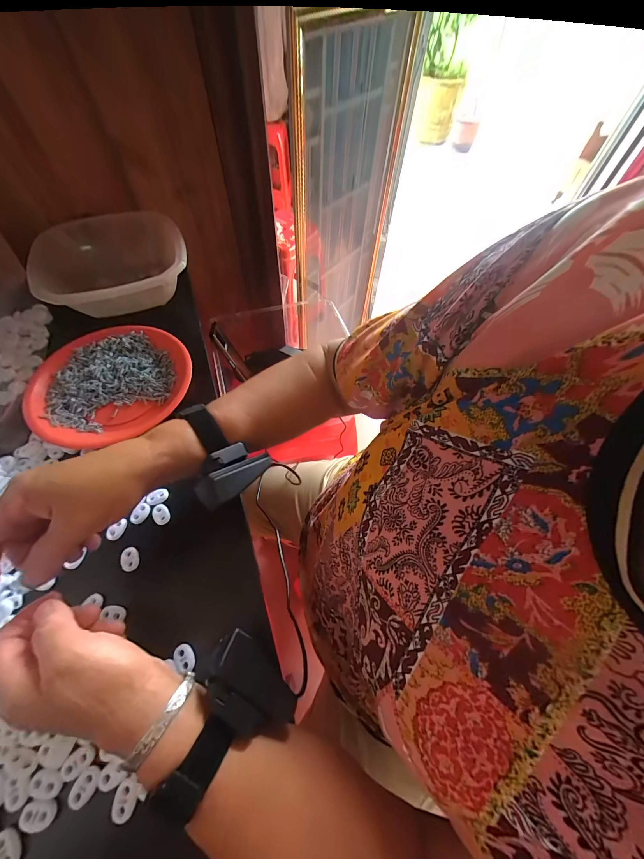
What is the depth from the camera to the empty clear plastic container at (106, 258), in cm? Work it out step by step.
Edges: (26, 277), (187, 251)
Physical span across the view ≈ 25.5 cm
Apparent span = √((187 − 26)² + (277 − 251)²) = 163 px
Focal length ≈ 300 px
Depth = focal length × physical span ÷ apparent span = 300 × 25.5 ÷ 163 = 46.9 cm
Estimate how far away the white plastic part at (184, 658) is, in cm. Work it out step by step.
Edges: (184, 643), (184, 673)
Physical span across the view ≈ 2.7 cm
Apparent span = 673 − 643 = 30 px
Depth = focal length × physical span ÷ apparent span = 300 × 2.7 ÷ 30 = 27.0 cm
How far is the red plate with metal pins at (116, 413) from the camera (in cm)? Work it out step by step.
Edges: (22, 413), (191, 361)
Physical span across the view ≈ 23.3 cm
Apparent span = √((191 − 22)² + (413 − 361)²) = 177 px
Depth = focal length × physical span ÷ apparent span = 300 × 23.3 ÷ 177 = 39.5 cm
